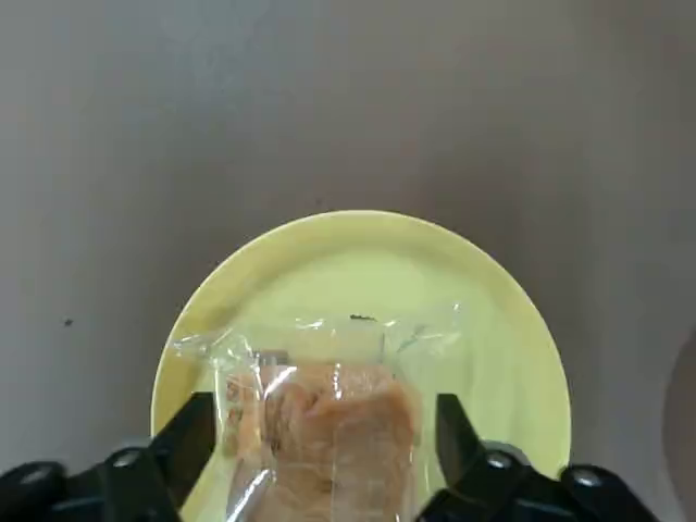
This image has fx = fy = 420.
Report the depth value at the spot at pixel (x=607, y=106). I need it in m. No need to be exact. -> 0.22 meters.
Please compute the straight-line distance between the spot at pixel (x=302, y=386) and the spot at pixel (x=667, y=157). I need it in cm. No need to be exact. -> 22 centimeters.
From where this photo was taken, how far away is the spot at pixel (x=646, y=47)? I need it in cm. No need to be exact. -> 22 centimeters.
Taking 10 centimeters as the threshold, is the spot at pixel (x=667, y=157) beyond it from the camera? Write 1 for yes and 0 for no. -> 1
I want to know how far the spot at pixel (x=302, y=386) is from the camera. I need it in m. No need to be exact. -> 0.16 meters.
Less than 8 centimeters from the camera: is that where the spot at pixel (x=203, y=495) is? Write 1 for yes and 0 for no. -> 0
